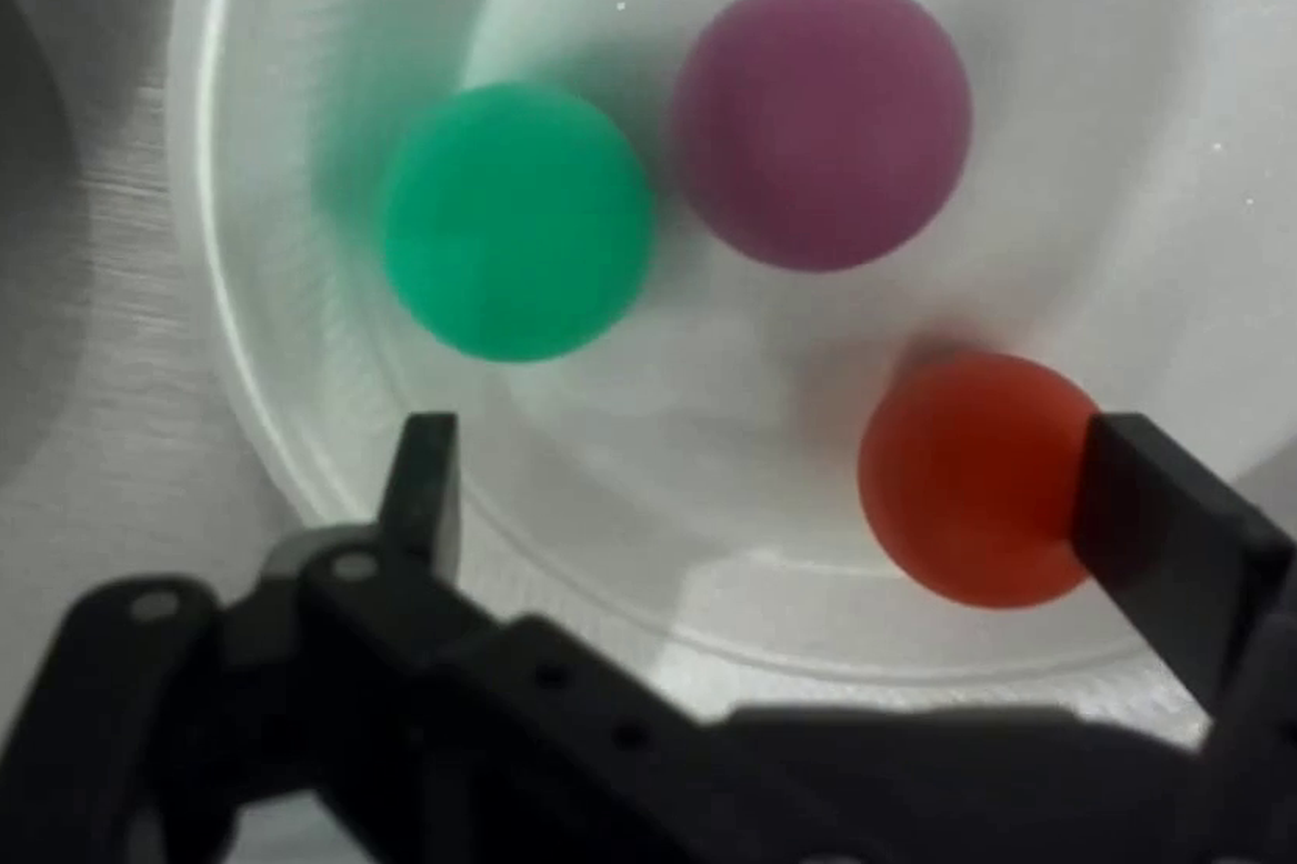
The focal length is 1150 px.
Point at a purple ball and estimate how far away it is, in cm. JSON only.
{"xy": [824, 122], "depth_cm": 14.2}
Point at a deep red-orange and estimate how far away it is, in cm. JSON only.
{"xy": [977, 480], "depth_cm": 16.8}
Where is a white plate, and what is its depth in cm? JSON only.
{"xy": [1271, 38], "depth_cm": 17.3}
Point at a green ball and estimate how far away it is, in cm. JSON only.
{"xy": [519, 221], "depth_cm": 16.0}
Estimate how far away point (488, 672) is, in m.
0.092
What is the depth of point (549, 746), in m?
0.084
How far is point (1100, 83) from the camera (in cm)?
17.8
